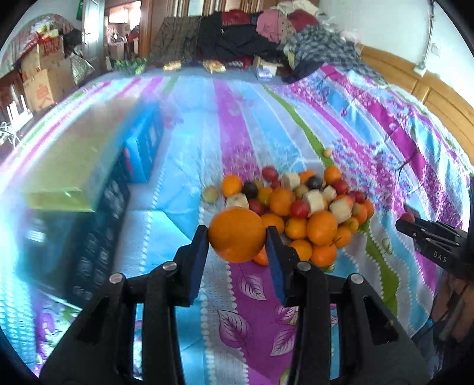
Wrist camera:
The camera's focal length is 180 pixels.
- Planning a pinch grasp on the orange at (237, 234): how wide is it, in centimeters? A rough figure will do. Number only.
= 4
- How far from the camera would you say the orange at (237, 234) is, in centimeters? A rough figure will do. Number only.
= 11
